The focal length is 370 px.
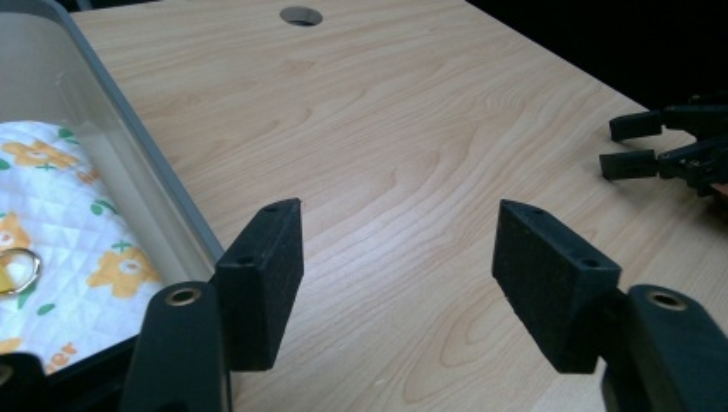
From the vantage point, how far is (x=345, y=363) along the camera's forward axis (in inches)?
7.94

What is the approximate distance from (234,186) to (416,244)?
13.4 cm

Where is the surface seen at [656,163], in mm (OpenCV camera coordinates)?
(236, -34, 298)

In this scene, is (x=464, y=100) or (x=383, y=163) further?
(x=464, y=100)

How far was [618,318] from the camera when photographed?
6.6 centimetres

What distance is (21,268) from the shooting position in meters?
0.18

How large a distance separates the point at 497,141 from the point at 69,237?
1.054ft

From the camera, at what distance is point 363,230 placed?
25.7 cm

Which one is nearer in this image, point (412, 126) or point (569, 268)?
point (569, 268)

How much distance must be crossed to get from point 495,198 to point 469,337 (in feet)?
0.40

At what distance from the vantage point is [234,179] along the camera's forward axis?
26.7 centimetres

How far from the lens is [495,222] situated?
28.1 centimetres

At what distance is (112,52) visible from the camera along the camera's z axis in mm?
336

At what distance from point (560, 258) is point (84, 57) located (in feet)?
0.79

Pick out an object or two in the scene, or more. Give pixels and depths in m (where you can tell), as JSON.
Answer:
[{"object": "small metal ring", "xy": [19, 268]}, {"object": "bin wall", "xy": [129, 162]}, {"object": "cloth", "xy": [59, 213], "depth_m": 0.189}]

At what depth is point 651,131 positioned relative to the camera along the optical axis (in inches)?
13.84

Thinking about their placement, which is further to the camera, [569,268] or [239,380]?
[239,380]

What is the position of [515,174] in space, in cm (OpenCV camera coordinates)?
(13.0, -2.8, 31.8)
